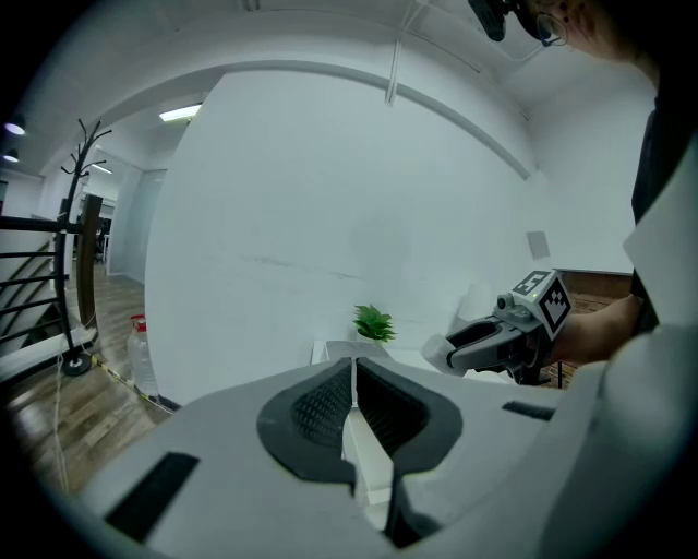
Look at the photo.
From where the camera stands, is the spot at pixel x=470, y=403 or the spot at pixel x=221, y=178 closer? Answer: the spot at pixel x=470, y=403
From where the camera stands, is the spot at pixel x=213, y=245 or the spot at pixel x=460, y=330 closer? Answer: the spot at pixel x=460, y=330
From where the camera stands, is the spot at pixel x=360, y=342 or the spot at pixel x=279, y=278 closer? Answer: the spot at pixel x=360, y=342
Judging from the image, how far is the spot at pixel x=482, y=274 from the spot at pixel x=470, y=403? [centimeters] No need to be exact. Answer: 104cm
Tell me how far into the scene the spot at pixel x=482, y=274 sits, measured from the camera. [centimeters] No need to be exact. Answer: 80cm
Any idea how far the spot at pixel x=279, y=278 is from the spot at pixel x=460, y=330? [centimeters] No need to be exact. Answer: 61cm
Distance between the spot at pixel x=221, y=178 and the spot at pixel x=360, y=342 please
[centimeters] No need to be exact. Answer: 89cm
